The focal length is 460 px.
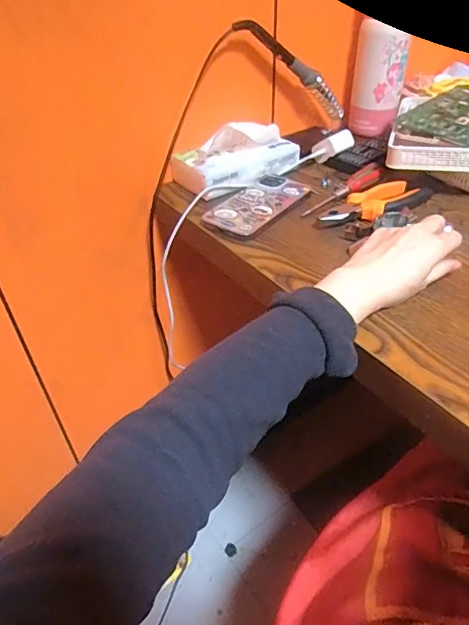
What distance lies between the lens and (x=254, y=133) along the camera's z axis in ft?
1.828

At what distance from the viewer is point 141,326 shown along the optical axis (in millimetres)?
704

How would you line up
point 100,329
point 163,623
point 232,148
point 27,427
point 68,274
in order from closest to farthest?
point 232,148
point 68,274
point 100,329
point 27,427
point 163,623

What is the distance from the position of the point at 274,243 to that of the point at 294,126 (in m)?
0.279

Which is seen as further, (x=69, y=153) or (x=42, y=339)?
(x=42, y=339)

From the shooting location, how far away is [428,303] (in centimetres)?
40.9

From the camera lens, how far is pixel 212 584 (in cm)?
91.2

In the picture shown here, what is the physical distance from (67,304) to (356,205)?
411mm

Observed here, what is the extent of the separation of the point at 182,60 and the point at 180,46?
15mm

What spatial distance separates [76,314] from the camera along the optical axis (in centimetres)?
66.1

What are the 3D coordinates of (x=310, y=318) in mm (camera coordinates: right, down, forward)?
(55, 4, 331)

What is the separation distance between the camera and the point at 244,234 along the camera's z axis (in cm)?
49.7

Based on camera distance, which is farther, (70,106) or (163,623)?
(163,623)

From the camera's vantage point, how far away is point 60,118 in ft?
1.582

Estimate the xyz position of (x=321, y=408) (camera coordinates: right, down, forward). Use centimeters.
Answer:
(21.2, 23.3, 111.2)

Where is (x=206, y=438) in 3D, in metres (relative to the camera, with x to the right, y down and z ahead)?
(-0.016, 0.072, 0.261)

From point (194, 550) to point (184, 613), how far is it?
11.1cm

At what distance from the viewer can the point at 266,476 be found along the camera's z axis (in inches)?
42.37

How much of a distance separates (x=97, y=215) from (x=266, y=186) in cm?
22.0

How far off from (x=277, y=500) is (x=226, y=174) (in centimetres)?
77.7

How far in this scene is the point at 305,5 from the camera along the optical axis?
22.71 inches

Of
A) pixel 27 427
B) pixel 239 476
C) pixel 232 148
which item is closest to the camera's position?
pixel 232 148
